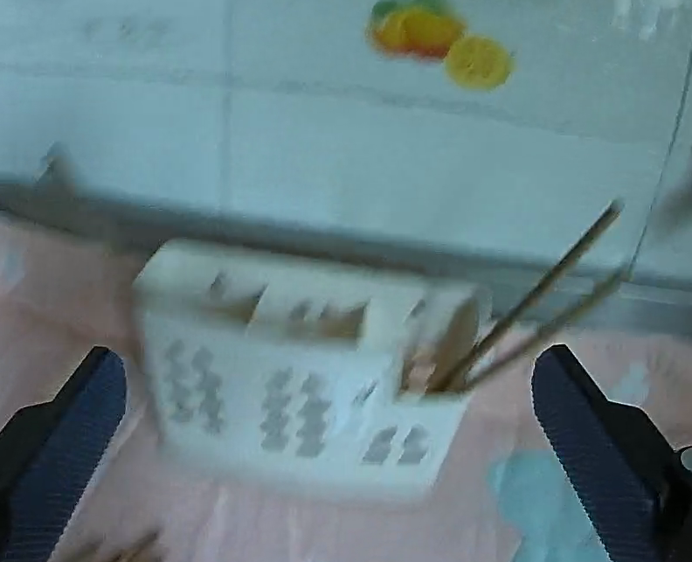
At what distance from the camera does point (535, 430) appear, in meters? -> 0.407 meters
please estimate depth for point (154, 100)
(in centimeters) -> 37.5 centimeters
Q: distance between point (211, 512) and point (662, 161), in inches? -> 15.7 inches
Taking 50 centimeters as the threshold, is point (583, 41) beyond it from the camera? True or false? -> false
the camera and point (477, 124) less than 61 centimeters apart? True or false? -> true
